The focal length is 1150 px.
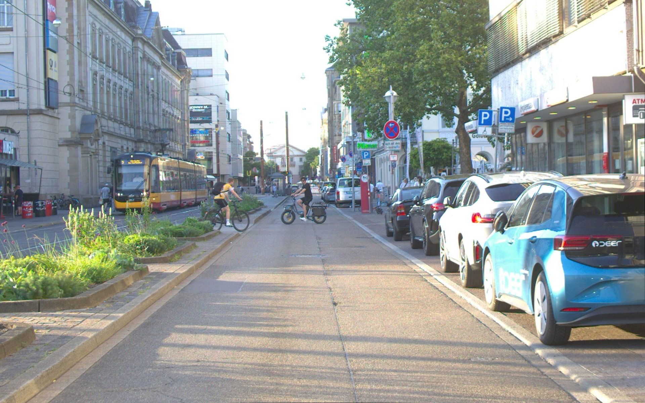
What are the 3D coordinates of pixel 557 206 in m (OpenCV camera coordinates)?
(2.24, 0.09, 10.86)

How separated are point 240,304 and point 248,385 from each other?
18.9 feet

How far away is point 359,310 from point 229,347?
3.41m

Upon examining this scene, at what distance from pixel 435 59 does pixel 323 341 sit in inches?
1649

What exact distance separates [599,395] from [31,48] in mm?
74856

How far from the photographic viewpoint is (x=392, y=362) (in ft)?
32.8

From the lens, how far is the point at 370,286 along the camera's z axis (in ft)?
56.2

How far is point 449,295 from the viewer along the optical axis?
51.6 ft

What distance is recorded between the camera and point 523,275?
38.8 ft

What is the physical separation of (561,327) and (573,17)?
66.2 feet

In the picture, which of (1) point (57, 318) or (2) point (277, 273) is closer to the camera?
(1) point (57, 318)

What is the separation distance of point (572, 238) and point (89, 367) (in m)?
4.36

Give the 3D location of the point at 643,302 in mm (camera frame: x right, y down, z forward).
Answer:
(2775, 901, 9900)

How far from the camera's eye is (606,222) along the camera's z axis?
33.1ft

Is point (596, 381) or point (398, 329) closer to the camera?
point (596, 381)

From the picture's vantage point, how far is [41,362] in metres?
9.32

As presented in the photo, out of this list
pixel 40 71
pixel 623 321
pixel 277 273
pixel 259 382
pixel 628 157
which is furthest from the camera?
pixel 40 71

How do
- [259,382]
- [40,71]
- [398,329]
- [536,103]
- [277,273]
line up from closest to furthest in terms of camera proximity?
[259,382] → [398,329] → [277,273] → [536,103] → [40,71]

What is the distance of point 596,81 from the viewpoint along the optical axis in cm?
2687

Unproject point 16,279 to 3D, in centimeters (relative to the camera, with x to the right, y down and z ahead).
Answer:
(-358, 96, 1356)

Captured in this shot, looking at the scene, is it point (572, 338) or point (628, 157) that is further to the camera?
point (628, 157)

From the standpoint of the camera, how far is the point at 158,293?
1527 cm

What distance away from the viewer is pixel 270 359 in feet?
33.3
